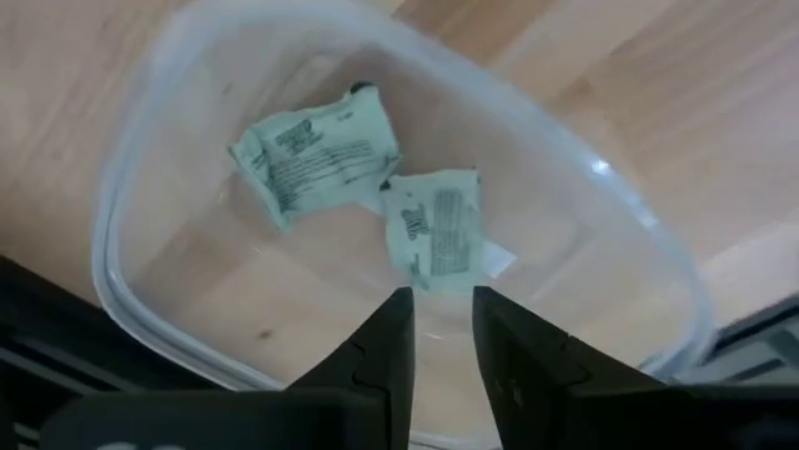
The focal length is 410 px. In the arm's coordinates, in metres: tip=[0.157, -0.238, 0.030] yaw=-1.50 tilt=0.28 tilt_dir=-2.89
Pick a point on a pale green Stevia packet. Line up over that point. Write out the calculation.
Pale green Stevia packet: at (317, 156)
Spot straight below the gripper: (430, 245)
Gap right in the picture ≈ -0.032 m
Gap up in the picture ≈ 0.031 m
Picture right, in the arm's axes = (cos(yaw), sin(yaw)) = (cos(-1.50), sin(-1.50)) = (0.071, -0.997)
Picture up, in the arm's axes = (-sin(yaw), cos(yaw)) = (0.997, 0.071)
Move = gap right × picture right + gap up × picture up = -0.032 × (0.071, -0.997) + 0.031 × (0.997, 0.071) = (0.029, 0.034) m
Target = tip + move = (0.157, -0.238) + (0.029, 0.034) = (0.186, -0.204) m
Length of the move = √(0.029² + 0.034²) = 0.045 m
Lined up before moving (within 0.02 m)? 0.045 ≥ 0.02, so no
